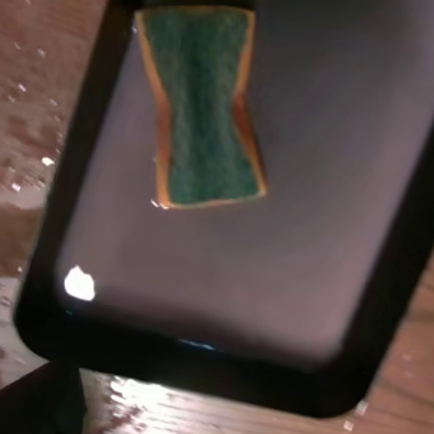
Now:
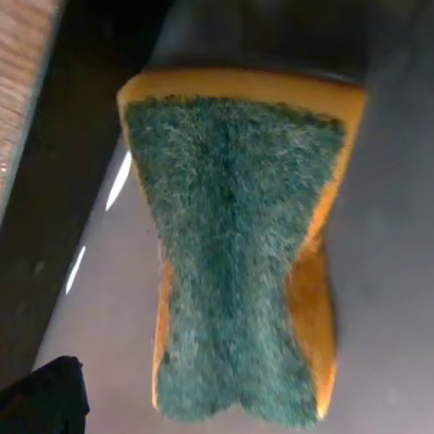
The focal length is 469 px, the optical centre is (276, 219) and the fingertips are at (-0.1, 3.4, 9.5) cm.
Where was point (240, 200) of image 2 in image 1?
[203, 63]
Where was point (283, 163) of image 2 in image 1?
[223, 35]
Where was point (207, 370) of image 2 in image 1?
[196, 168]
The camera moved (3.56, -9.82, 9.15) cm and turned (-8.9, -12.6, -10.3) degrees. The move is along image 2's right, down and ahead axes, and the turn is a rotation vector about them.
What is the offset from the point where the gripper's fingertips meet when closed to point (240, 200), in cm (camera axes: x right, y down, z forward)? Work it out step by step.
Match in image 1: (203, 63)
Lens distortion: small
Without the rotation = (203, 63) rotated by (8.9, 12.6, 10.3) degrees = (343, -24)
Shift in y = -24 - 200 = -224 px
Pixels from centre = -24 - 219 = -243 px
Depth = (focal length · move down - pixels from centre · move ahead) / shift = (469 · (-9.82) - (-243) · 9.15) / (-224) = (-4605.58 - (-2223.45)) / (-224) = -2382.13 / (-224) = 10.6 cm
Right of the camera = (x - centre x) · depth / focal length = (240 - 276) · 10.6 / 469 = -0.8 cm
Down from the camera = (y - centre y) · depth / focal length = (200 - 219) · 10.6 / 469 = -0.4 cm
Offset = (right, down, depth) - fingertips = (-0.8, -0.4, 10.6) - (-0.1, 3.4, 9.5) = (-0.7, -3.8, 1.1) cm
Would the fingertips close on that exact spot? no
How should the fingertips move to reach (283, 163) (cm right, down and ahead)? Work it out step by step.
Match in image 1: (223, 35)
Lens distortion: small
Without the rotation = (223, 35) rotated by (8.9, 12.6, 10.3) degrees = (370, -55)
Shift in y = -55 - 163 = -218 px
Pixels from centre = -55 - 219 = -274 px
Depth = (focal length · move down - pixels from centre · move ahead) / shift = (469 · (-9.82) - (-274) · 9.15) / (-218) = (-4605.58 - (-2507.1)) / (-218) = -2098.48 / (-218) = 9.6 cm
Right of the camera = (x - centre x) · depth / focal length = (283 - 276) · 9.6 / 469 = 0.1 cm
Down from the camera = (y - centre y) · depth / focal length = (163 - 219) · 9.6 / 469 = -1.1 cm
Offset = (right, down, depth) - fingertips = (0.1, -1.1, 9.6) - (-0.1, 3.4, 9.5) = (0.2, -4.5, 0.1) cm
Would the fingertips close on that exact spot? no
